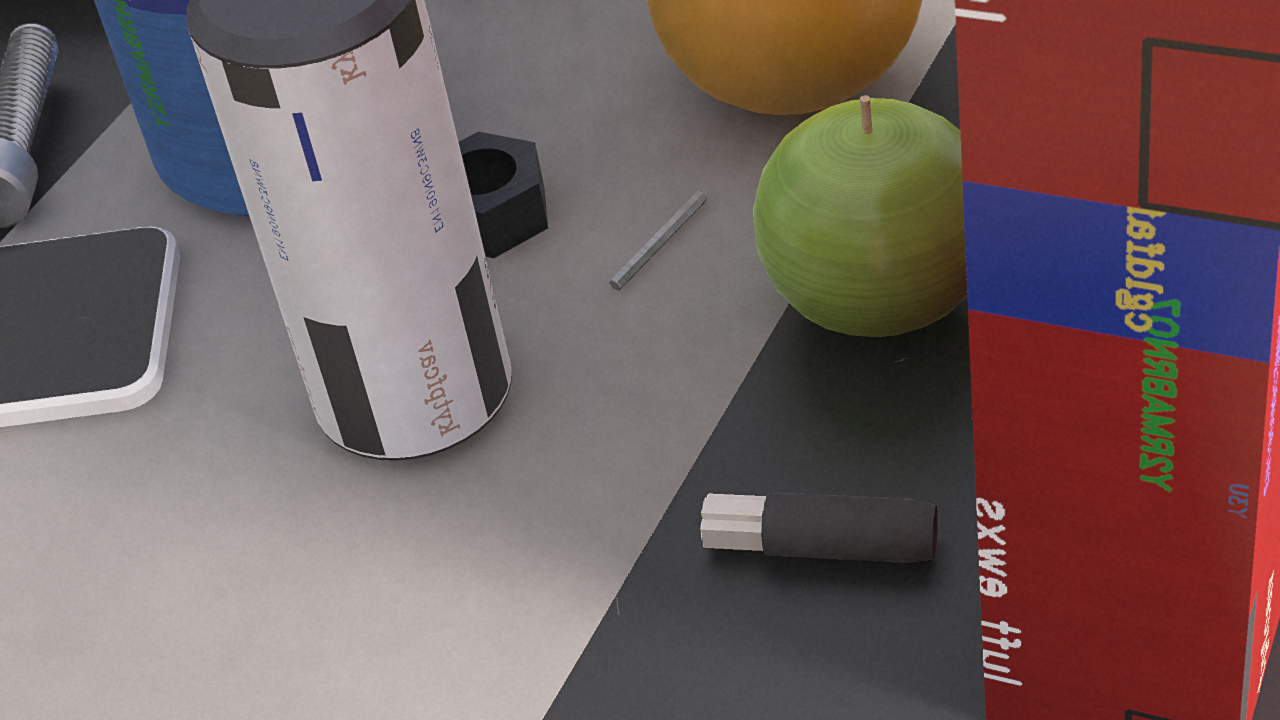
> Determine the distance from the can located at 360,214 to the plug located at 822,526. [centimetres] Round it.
13cm
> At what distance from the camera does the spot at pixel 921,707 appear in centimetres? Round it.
51cm
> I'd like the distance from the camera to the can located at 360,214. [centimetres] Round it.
53cm
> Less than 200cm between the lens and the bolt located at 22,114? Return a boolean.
True
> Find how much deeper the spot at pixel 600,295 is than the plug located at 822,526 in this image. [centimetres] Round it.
9cm
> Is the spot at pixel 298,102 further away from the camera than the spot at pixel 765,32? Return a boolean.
False
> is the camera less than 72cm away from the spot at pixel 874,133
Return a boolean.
True
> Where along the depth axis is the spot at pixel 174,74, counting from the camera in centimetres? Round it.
63cm
